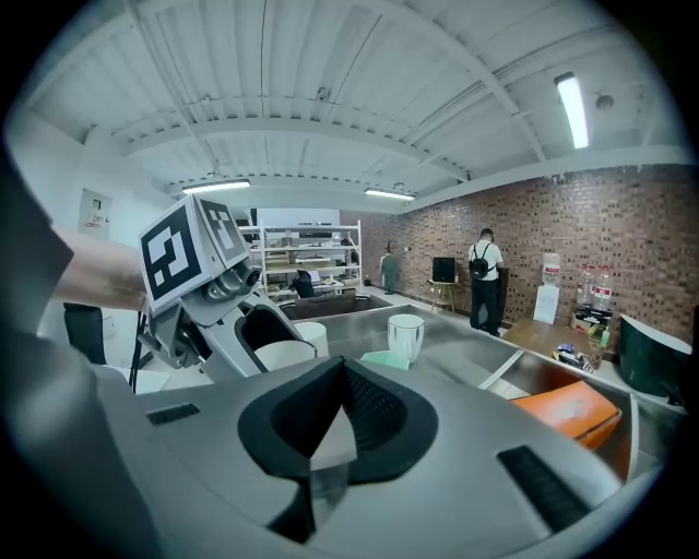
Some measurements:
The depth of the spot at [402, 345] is 32.0 centimetres.
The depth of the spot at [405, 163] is 250.0 centimetres.
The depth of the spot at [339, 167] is 271.2 centimetres.
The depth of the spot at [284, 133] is 149.8 centimetres.
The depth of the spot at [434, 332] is 40.5 centimetres.
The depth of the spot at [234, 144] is 166.8 centimetres.
